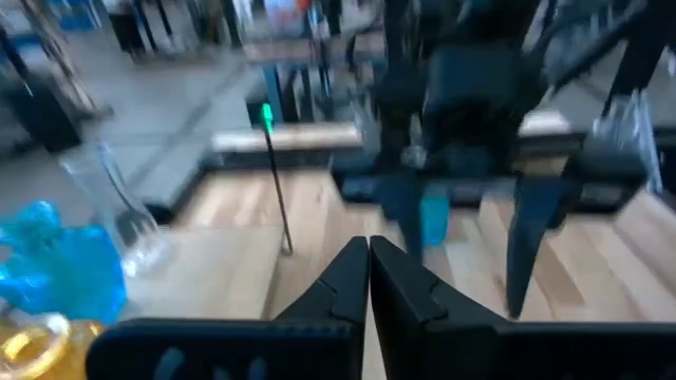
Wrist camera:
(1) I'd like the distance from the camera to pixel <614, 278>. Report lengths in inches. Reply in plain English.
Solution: 15.2in or so.
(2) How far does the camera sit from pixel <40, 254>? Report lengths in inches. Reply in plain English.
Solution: Pixel <40, 254> sits about 11.2in away.
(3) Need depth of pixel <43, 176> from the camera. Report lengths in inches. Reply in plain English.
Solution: About 99.5in.
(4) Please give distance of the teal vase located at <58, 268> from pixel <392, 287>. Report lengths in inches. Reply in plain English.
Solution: Roughly 12.9in in a straight line.
